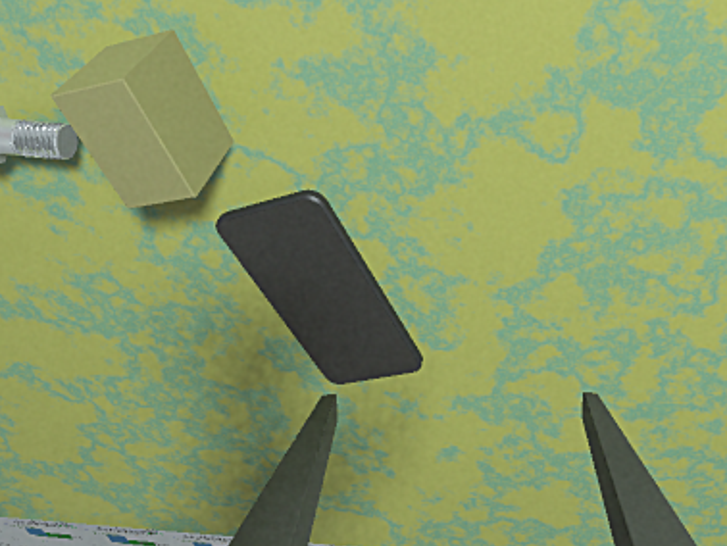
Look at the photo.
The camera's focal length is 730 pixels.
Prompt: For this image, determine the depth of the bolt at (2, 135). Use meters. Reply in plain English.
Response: In camera coordinates, the bolt at (2, 135) has a depth of 0.407 m.

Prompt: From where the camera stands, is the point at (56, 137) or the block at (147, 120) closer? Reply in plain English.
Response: Of the point at (56, 137) and the block at (147, 120), the one in front from the camera's view is the block at (147, 120).

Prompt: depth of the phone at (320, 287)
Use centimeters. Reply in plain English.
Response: From the viewpoint of this photo, the phone at (320, 287) is 45.3 cm away.

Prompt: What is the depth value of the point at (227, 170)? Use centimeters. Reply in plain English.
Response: The z-distance from the camera to the point at (227, 170) is 41.8 cm.

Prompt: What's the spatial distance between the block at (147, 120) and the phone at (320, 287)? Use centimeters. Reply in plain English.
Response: In the real scene, the block at (147, 120) and the phone at (320, 287) are separated by 15.5 cm, point to point.

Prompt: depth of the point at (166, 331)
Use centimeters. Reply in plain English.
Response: The point at (166, 331) has a depth from the camera of 53.0 cm.

